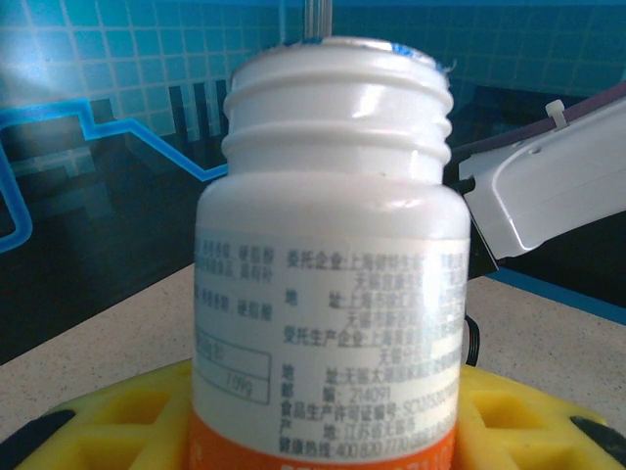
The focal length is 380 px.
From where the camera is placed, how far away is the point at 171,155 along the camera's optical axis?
1.915 feet

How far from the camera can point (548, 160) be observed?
199mm

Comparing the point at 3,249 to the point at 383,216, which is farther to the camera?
the point at 3,249

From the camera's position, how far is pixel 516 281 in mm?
654

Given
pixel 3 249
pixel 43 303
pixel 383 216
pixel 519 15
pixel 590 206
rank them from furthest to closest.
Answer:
pixel 519 15
pixel 43 303
pixel 3 249
pixel 590 206
pixel 383 216

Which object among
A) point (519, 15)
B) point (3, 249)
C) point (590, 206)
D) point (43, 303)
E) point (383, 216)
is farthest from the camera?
point (519, 15)

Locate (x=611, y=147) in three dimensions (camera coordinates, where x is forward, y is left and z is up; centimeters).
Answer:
(18.9, -15.0, 4.4)

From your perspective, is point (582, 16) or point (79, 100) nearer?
point (79, 100)

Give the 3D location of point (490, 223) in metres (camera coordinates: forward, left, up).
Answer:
(0.216, -0.101, 0.006)

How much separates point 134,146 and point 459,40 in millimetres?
520

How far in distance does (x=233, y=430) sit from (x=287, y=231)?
0.03m

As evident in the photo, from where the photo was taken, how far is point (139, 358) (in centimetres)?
48.6

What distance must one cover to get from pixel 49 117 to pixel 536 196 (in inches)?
19.79

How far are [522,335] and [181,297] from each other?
50.7 centimetres

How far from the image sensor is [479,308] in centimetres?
58.0

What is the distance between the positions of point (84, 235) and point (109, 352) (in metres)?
0.16

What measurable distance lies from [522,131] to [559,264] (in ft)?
1.68

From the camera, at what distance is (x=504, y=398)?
6.7 cm

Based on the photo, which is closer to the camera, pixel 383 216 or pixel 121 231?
pixel 383 216

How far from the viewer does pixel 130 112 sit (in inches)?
20.21

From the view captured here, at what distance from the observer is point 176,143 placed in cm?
58.4

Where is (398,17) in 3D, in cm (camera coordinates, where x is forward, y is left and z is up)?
(63.7, -14.5, 36.6)

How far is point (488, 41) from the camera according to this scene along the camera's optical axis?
0.57 metres
